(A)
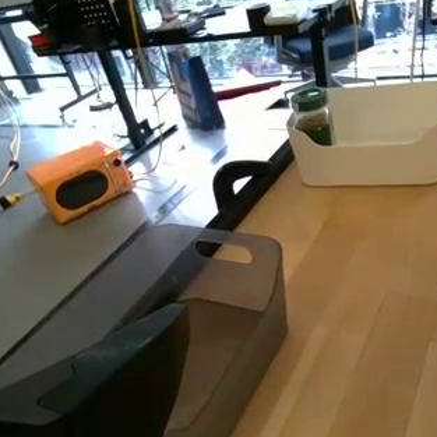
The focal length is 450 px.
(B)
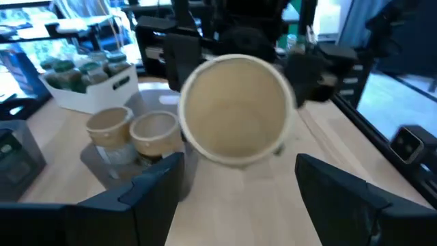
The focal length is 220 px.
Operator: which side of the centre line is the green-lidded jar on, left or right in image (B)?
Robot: left
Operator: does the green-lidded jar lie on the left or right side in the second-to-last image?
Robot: right
